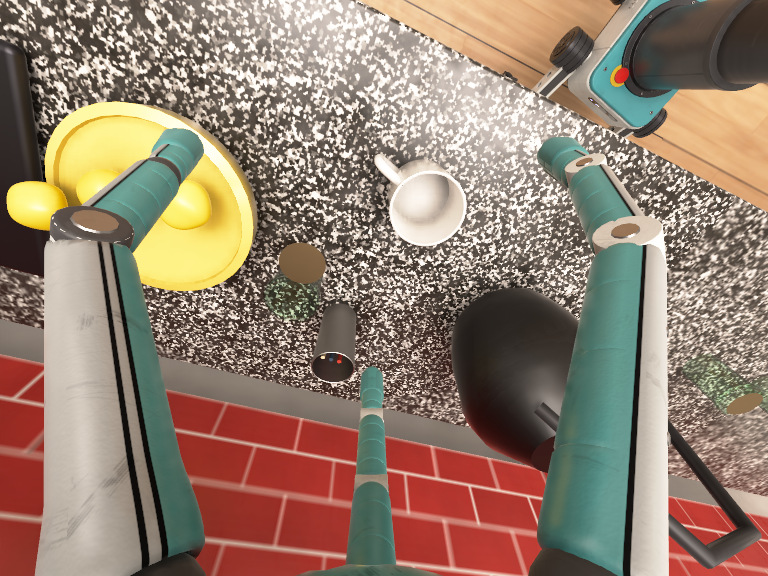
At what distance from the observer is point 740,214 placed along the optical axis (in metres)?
0.482

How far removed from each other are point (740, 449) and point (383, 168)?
1131 millimetres

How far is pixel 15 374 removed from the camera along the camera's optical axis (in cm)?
54.5

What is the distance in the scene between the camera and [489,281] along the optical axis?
0.529 m

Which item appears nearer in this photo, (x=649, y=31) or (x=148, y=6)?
(x=148, y=6)

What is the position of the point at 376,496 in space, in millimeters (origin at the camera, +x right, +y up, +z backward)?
(-3, -79, -124)

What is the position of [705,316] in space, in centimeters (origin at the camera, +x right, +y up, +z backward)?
(57.5, -5.1, -58.3)

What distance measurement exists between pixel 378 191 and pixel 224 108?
0.208 m

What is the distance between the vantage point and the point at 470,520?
24.96 inches

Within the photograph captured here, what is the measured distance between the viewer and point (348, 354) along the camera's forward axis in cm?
44.9

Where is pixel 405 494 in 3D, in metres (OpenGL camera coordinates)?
(0.041, -0.397, -0.628)

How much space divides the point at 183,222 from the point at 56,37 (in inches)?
9.30

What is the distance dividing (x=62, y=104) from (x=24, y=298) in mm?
330

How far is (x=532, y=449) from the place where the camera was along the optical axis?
384 mm

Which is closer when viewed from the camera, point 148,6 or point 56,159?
point 148,6

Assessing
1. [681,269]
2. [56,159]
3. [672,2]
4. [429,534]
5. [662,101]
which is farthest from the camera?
[662,101]

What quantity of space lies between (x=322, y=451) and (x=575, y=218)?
60.1cm

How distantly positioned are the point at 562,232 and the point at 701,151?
138.2 cm

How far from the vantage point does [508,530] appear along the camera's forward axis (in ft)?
2.121

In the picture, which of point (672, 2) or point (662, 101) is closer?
point (672, 2)

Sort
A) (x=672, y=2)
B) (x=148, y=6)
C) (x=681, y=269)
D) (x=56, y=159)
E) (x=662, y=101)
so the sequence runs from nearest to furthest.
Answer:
(x=148, y=6) < (x=56, y=159) < (x=681, y=269) < (x=672, y=2) < (x=662, y=101)

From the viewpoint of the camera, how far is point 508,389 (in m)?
0.394

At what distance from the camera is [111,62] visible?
0.362 metres
